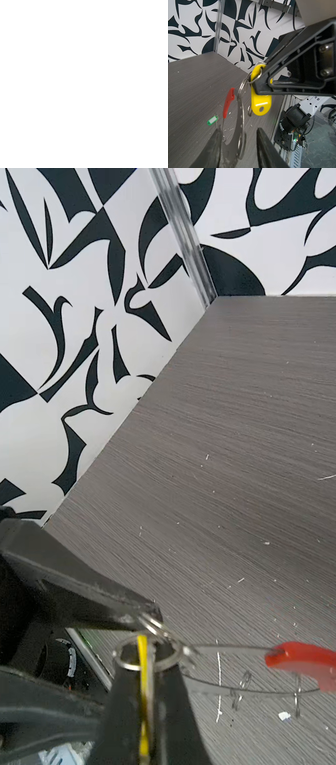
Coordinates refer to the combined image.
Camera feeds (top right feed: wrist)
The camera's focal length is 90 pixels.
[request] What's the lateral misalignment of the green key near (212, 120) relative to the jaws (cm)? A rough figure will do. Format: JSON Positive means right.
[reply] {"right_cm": -11}
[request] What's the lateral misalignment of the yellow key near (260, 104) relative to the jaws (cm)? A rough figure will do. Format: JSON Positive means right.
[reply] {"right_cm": 2}
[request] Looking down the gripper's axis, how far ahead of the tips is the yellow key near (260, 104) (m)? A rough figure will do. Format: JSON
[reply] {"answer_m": 0.01}
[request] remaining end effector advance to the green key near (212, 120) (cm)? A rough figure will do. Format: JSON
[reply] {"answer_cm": 23}
